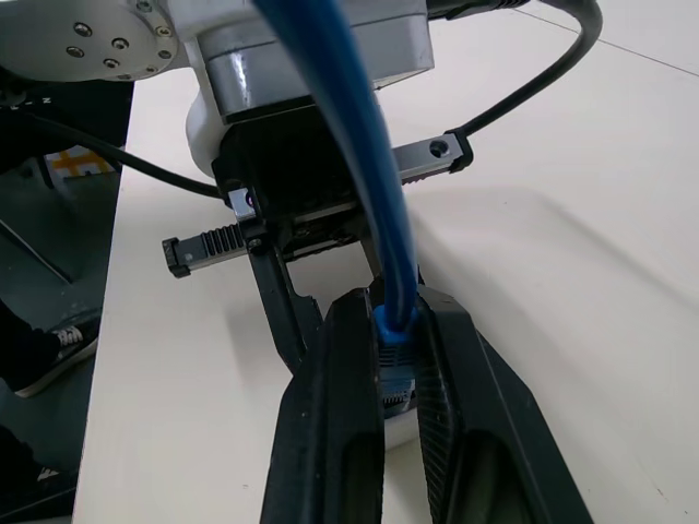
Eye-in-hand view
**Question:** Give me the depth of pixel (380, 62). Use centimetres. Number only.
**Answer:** 8.6

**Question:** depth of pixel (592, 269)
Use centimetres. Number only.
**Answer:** 19.0

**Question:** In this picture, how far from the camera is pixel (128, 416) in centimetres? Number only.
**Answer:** 16.3

